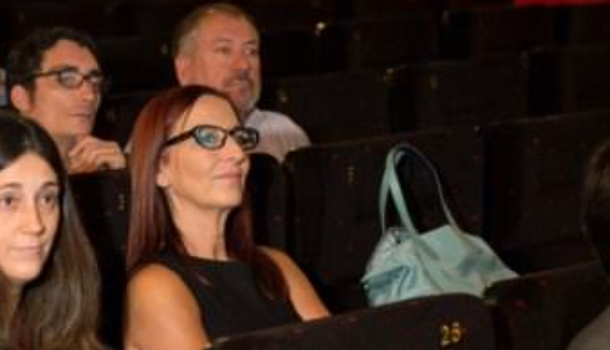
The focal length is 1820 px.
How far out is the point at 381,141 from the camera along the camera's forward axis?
4.05 metres

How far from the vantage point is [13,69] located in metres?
4.63

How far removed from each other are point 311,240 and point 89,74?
33.2 inches

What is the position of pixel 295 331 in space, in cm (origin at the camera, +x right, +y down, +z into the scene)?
(-1, 21, 239)

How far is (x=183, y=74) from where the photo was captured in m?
5.15

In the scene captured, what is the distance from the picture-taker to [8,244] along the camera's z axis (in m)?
2.69

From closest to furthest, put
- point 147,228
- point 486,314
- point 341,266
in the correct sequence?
1. point 486,314
2. point 147,228
3. point 341,266

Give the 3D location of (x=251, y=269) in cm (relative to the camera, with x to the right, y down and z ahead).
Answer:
(-10, 17, 334)

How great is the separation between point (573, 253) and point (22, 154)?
2145mm

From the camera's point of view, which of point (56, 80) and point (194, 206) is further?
point (56, 80)

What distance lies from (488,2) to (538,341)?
668cm

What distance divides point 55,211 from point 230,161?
57 cm

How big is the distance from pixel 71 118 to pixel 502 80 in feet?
5.62

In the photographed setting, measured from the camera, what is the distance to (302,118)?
5295mm

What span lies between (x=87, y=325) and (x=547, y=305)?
0.71 metres

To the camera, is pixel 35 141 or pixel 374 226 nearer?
pixel 35 141

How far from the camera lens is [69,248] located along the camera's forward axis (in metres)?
2.84

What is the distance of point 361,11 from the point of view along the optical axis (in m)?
9.12

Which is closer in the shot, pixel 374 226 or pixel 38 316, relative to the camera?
pixel 38 316

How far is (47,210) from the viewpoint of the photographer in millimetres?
2735

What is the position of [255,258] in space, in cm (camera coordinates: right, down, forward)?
(-9, 16, 337)

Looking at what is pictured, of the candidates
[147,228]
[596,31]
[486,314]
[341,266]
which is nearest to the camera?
[486,314]

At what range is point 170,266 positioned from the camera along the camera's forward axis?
3.18 metres
